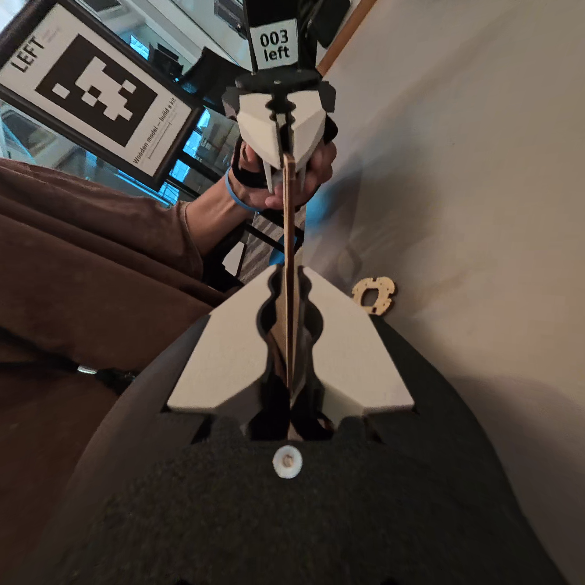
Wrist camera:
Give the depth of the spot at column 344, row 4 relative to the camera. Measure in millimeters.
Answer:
The camera is 567 mm from the spot at column 344, row 4.
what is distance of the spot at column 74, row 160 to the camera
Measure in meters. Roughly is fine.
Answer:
I'd estimate 3.40 m.
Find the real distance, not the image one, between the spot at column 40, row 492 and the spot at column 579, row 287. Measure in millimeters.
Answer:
About 339 mm apart.
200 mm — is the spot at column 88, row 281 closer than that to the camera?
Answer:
no
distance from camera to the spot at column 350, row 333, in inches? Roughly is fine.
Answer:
I'd estimate 3 in.
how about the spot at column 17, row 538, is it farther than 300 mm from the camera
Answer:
no
